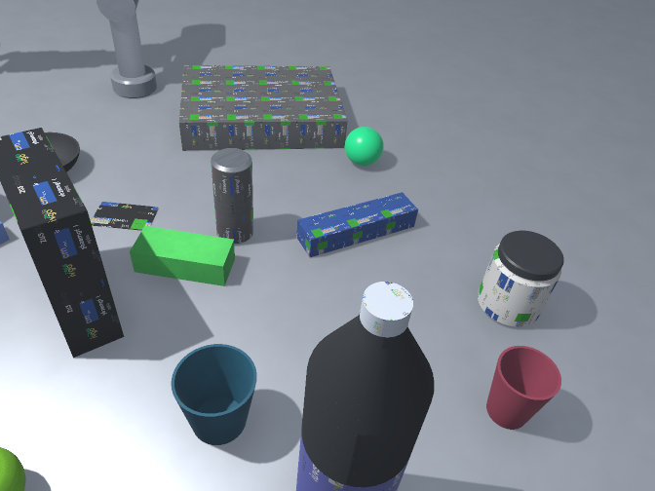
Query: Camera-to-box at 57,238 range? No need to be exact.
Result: about 53 centimetres
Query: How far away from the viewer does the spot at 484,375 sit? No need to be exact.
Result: about 66 centimetres
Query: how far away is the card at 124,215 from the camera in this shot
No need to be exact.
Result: about 82 centimetres
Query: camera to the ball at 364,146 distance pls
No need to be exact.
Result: about 91 centimetres
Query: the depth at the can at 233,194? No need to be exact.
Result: about 72 centimetres
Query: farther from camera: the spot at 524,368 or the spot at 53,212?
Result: the spot at 524,368
